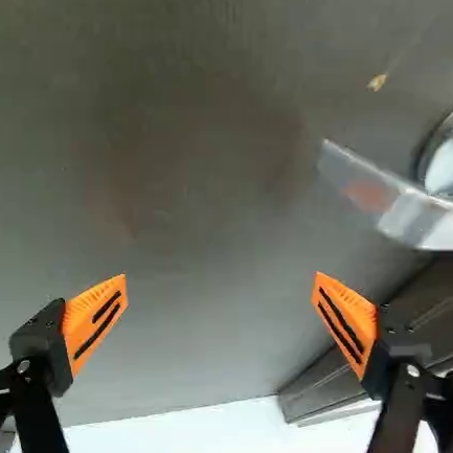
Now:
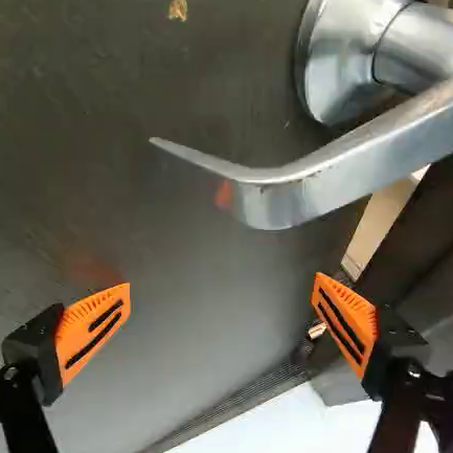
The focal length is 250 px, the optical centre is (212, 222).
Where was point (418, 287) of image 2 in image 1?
[404, 290]
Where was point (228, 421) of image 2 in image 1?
[191, 407]
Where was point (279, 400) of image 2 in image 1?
[244, 403]
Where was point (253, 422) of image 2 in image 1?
[214, 415]
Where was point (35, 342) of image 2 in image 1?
on the gripper
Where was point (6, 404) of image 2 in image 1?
on the gripper
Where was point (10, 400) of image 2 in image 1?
on the gripper
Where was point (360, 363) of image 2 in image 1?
on the gripper
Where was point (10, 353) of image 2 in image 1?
on the gripper
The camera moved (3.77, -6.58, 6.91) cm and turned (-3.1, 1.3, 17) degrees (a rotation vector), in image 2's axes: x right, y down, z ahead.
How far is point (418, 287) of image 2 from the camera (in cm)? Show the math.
Same point in image 1: (404, 290)
Lens distortion: small
Without the rotation = (404, 290) rotated by (3.1, -1.3, -17) degrees = (403, 218)
Shift in y = 218 - 287 = -69 px
Pixels from centre = 218 - 222 = -4 px
Depth = (focal length * move down - pixels from centre * move ahead) / shift = (250 * (-6.58) - (-4) * 6.91) / (-69) = (-1645 - (-27.64)) / (-69) = -1617.36 / (-69) = 23.4 cm
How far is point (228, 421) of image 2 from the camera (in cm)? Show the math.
Same point in image 1: (191, 407)
Lens distortion: small
Without the rotation = (191, 407) rotated by (3.1, -1.3, -17) degrees = (237, 386)
Shift in y = 386 - 421 = -35 px
Pixels from centre = 386 - 222 = 164 px
Depth = (focal length * move down - pixels from centre * move ahead) / shift = (250 * (-6.58) - 164 * 6.91) / (-35) = (-1645 - 1133.24) / (-35) = -2778.24 / (-35) = 79.4 cm
